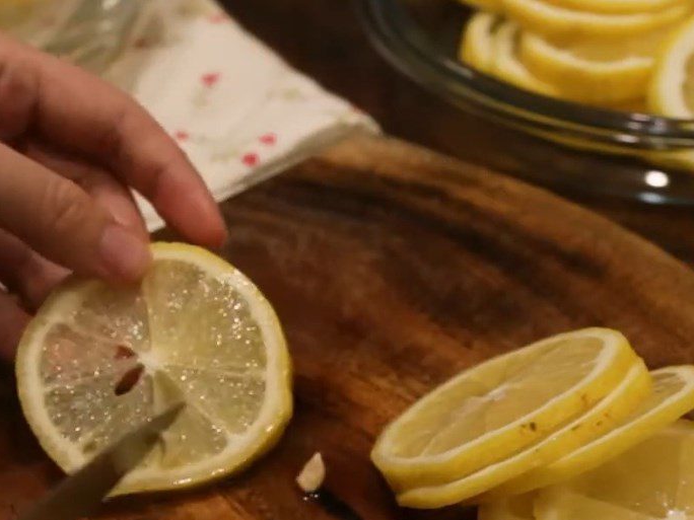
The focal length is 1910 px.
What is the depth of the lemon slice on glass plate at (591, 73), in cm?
51.5
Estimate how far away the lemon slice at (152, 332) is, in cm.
42.4
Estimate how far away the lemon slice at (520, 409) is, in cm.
40.9
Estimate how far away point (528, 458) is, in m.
0.39
